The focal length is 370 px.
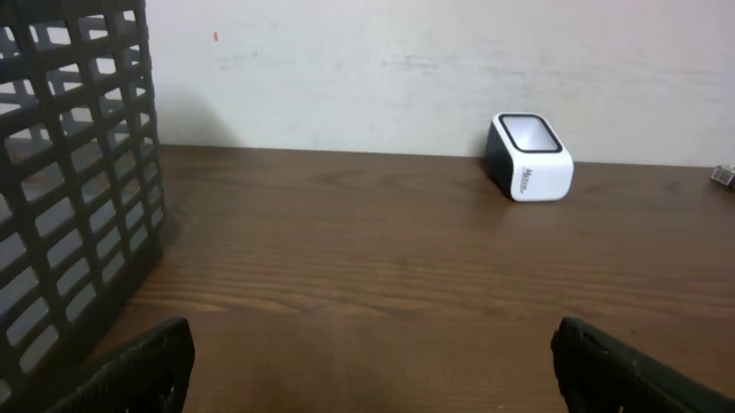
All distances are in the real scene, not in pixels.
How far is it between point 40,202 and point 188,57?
403mm

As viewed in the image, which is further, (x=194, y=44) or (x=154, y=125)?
(x=194, y=44)

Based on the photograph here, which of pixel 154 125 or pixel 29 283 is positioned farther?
pixel 154 125

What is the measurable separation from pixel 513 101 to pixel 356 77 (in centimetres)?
24.9

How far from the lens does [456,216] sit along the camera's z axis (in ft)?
1.528

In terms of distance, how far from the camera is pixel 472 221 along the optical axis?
45.7 cm

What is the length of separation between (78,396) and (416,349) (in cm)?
25.9

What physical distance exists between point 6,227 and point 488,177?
1.731 feet

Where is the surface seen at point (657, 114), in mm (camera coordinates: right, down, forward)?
(469, -153, 602)

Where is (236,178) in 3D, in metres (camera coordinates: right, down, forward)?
(-0.186, -0.041, 0.518)

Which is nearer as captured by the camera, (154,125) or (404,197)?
(154,125)

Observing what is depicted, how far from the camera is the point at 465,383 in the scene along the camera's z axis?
0.887ft

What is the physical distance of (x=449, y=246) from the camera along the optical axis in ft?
1.354

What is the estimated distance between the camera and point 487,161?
583mm

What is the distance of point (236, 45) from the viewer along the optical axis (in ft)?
1.724

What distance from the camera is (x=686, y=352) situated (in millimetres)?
305

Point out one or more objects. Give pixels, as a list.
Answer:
- large dark grey mesh basket (69,172)

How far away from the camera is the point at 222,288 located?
336 millimetres
